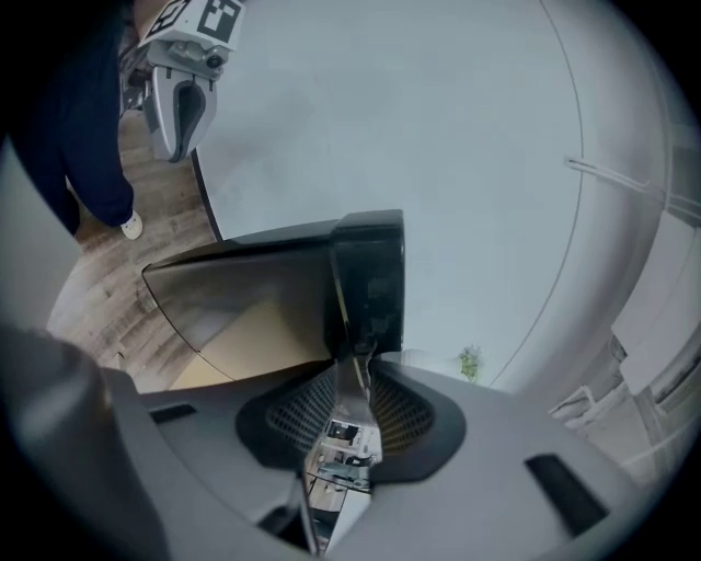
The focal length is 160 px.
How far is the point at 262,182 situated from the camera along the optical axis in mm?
712

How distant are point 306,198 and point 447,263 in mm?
732

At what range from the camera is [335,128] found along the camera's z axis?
53.5 centimetres

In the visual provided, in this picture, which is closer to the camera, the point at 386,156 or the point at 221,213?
the point at 386,156

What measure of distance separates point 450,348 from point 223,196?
178.6cm

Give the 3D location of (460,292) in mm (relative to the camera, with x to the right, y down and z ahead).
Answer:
(561, 67, 778)

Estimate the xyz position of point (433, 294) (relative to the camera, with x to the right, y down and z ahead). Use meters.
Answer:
(0.422, 0.079, 0.824)

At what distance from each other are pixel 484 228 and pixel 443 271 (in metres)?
0.27

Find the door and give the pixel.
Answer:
(274, 278)

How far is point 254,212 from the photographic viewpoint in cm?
80.9

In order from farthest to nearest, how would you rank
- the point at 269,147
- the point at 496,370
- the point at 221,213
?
the point at 496,370 → the point at 221,213 → the point at 269,147

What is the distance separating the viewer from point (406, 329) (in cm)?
99.8

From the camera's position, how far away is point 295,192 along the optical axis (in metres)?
0.71

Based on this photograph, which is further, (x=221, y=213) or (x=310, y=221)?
(x=221, y=213)

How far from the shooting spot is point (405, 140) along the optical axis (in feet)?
1.67

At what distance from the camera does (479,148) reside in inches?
17.45

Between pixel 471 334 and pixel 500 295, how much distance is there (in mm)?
327

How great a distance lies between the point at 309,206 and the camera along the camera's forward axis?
0.73 metres
